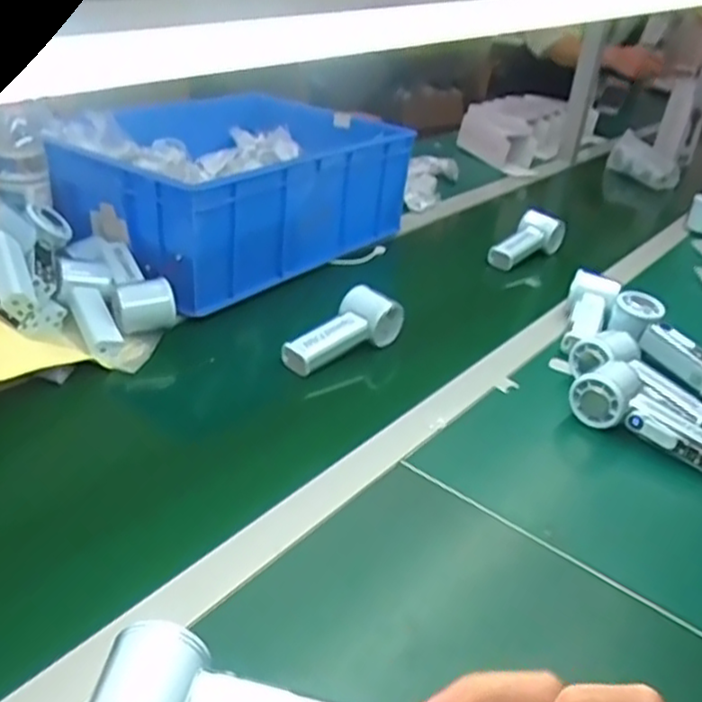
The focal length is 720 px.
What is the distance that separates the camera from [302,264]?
39.49 inches

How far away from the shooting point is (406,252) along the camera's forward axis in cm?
122.4

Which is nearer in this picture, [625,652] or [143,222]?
[625,652]

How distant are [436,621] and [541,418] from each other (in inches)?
12.86

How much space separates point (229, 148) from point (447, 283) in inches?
17.81

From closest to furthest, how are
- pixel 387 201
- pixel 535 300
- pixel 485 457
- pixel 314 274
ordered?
pixel 485 457, pixel 314 274, pixel 387 201, pixel 535 300

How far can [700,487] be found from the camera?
688mm

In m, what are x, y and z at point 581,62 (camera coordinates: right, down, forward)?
(0.584, -0.730, 1.817)

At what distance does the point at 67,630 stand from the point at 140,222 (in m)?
0.486

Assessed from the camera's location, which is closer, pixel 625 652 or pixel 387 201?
pixel 625 652

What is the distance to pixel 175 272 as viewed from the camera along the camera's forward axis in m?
0.874

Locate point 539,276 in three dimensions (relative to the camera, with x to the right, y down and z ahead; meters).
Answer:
(0.329, -0.130, 1.255)

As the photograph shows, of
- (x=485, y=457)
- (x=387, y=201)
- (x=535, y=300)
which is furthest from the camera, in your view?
(x=535, y=300)

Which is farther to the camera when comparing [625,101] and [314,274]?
[625,101]

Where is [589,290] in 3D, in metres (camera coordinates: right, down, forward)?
(0.309, -0.079, 0.929)

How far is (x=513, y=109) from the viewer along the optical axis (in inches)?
80.55

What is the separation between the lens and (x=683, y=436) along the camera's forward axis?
70.4 centimetres

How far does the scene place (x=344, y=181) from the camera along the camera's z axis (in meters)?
1.048

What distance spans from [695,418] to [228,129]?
0.902 metres

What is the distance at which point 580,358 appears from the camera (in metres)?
0.820

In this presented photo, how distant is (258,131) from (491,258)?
47.4 cm

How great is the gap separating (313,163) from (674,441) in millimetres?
570

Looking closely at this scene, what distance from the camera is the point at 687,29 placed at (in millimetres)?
1627
